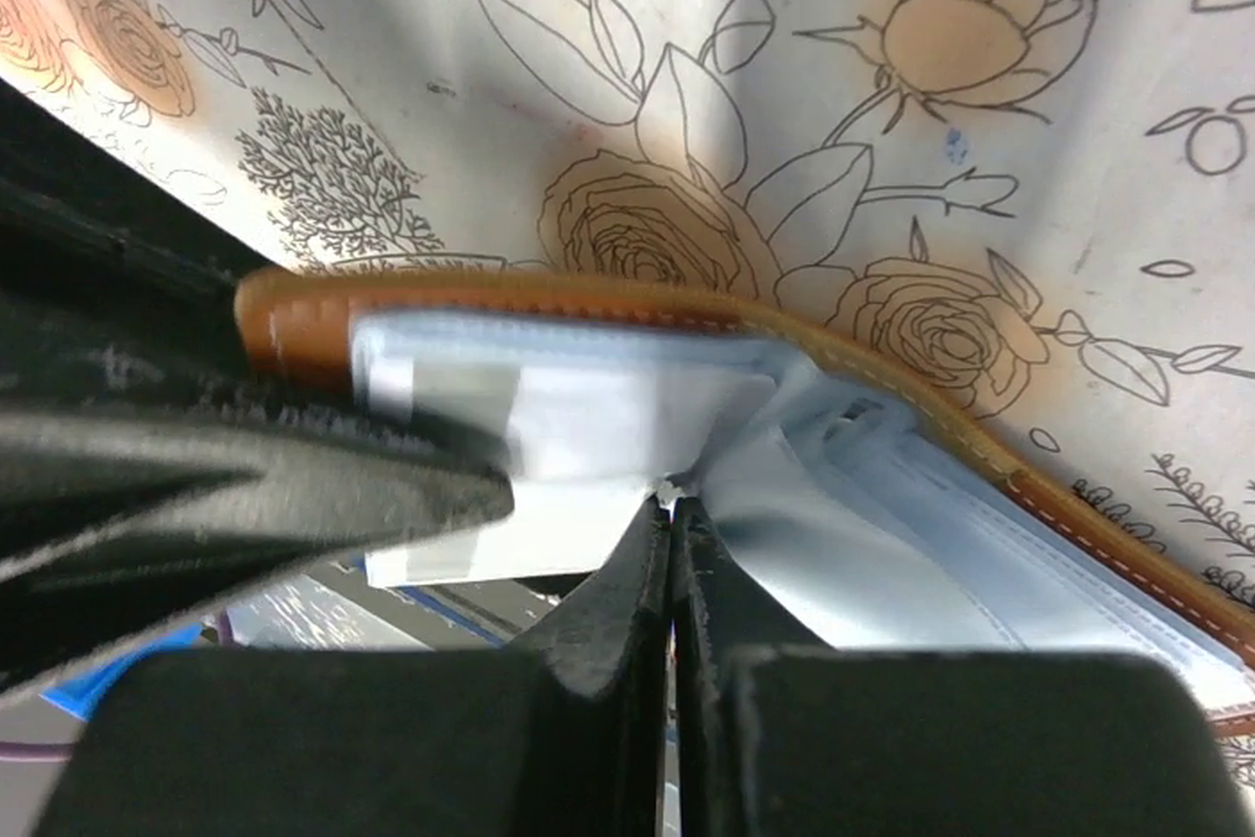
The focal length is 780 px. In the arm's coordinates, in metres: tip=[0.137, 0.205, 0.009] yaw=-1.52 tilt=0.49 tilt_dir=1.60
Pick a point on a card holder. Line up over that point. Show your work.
Card holder: pixel (299, 310)
Where the gripper would land: (688, 489)
Offset right in the picture ≈ -0.029 m
Offset up in the picture ≈ 0.068 m
Picture right, in the arm's axes = (cos(yaw), sin(yaw)) = (cos(-1.52), sin(-1.52)) = (0.051, -0.999)
Picture up, in the arm's axes = (-sin(yaw), cos(yaw)) = (0.999, 0.051)
Move = offset right · picture right + offset up · picture up = -0.029 · (0.051, -0.999) + 0.068 · (0.999, 0.051) = (0.066, 0.032) m
Target = tip + move = (0.137, 0.205) + (0.066, 0.032) = (0.203, 0.237) m
Length of the move = √(0.066² + 0.032²) = 0.073 m
Lined up to begin with (within 0.02 m)? 0.073 ≥ 0.02, so no
